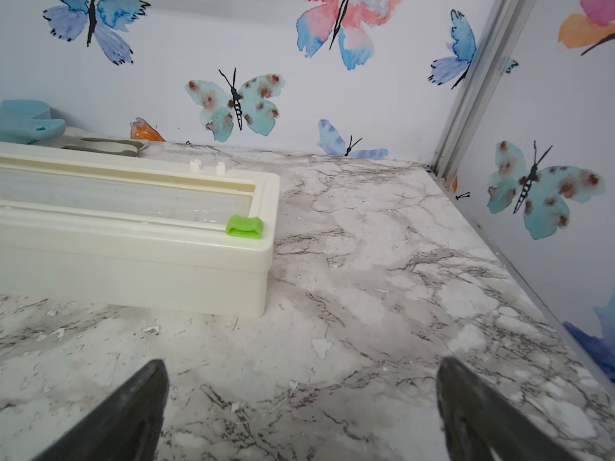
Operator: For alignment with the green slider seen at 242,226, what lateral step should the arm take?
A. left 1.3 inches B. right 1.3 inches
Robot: A
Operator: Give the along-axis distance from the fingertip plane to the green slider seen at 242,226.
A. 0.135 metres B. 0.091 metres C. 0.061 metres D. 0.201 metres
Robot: B
